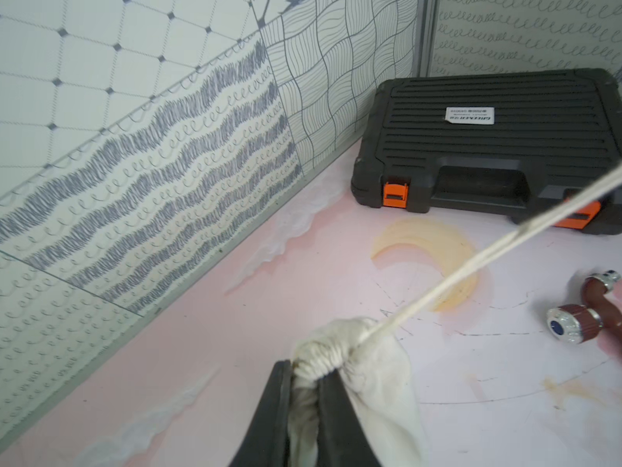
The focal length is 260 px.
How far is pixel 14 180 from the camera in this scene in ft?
0.91

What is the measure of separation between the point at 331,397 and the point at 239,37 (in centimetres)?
41.6

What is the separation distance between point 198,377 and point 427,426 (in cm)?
31.5

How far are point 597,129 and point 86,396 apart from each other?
2.791ft

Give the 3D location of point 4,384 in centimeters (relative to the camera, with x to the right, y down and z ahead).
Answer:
(-46.1, 21.3, 38.5)

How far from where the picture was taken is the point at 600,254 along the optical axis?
363mm

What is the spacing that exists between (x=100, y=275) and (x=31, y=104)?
9.13 inches

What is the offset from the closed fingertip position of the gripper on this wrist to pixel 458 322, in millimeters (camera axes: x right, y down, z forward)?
(199, 62, 261)

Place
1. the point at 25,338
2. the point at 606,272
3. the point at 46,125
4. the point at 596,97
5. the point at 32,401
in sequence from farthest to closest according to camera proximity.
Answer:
the point at 32,401
the point at 596,97
the point at 25,338
the point at 606,272
the point at 46,125

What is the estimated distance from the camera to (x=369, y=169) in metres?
0.42

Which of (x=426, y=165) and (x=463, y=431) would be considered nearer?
(x=463, y=431)

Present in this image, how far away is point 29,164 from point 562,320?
0.62m

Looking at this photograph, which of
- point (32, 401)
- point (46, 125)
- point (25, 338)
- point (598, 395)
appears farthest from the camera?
point (32, 401)

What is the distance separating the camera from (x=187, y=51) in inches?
12.59

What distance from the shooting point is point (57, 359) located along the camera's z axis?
16.51 inches

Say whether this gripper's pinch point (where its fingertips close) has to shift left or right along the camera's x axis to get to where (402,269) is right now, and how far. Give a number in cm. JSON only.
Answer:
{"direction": "right", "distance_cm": 14.4}

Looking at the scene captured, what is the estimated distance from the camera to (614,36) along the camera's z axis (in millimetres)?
413

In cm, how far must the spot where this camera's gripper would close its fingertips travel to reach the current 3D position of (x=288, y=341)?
31.5

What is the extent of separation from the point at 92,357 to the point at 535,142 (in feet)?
2.60

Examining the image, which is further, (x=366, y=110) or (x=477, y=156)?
(x=366, y=110)

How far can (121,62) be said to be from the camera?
0.28 m

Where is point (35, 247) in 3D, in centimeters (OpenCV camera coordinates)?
(-34.7, 1.6, 32.0)

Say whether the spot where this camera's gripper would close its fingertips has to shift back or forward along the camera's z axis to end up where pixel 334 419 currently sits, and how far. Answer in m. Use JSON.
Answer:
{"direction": "back", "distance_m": 0.028}

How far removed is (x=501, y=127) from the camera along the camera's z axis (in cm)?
41.4

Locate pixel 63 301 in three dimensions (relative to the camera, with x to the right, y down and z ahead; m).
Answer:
(-0.365, 0.094, 0.378)

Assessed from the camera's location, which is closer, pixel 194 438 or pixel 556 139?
pixel 194 438

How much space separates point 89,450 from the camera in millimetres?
375
